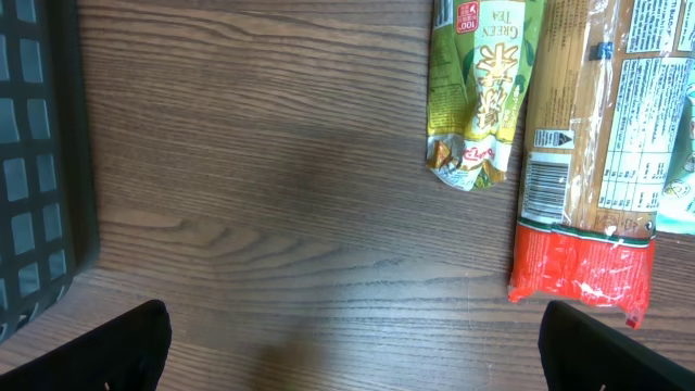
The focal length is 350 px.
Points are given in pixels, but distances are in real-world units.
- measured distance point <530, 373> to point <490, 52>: 25cm
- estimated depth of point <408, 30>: 24cm
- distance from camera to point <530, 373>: 28cm
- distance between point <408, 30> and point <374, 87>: 4cm
